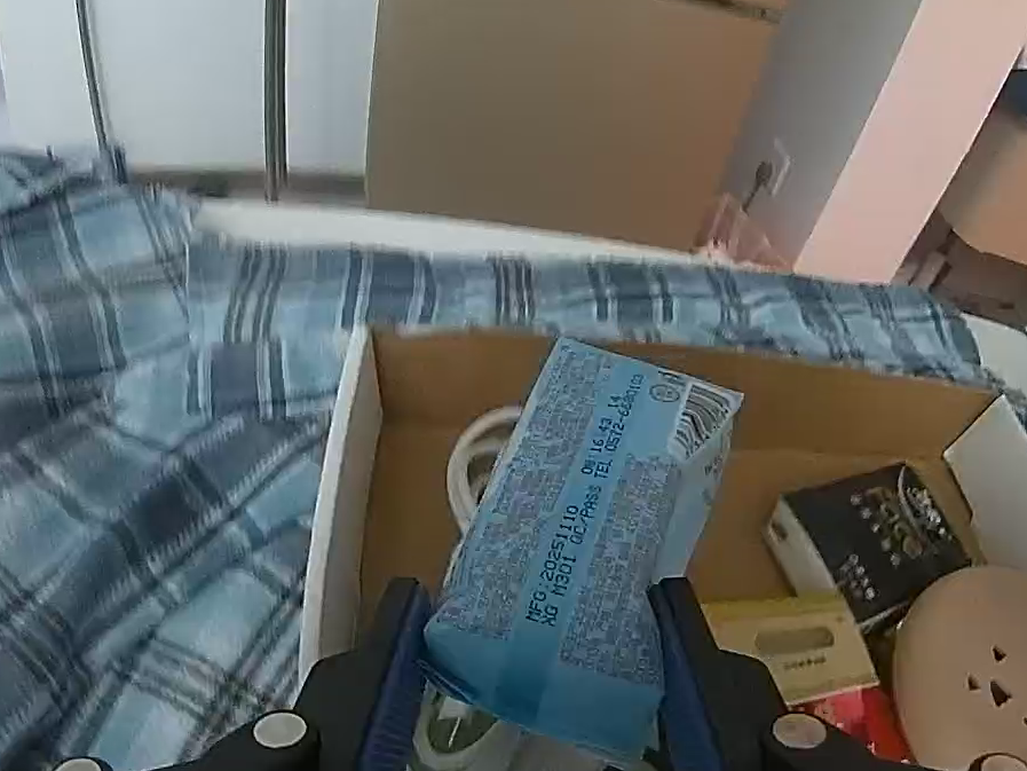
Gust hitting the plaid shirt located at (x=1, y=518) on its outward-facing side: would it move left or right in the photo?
right
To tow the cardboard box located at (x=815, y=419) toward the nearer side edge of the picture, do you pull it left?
no
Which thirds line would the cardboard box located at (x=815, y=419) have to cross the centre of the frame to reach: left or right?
left
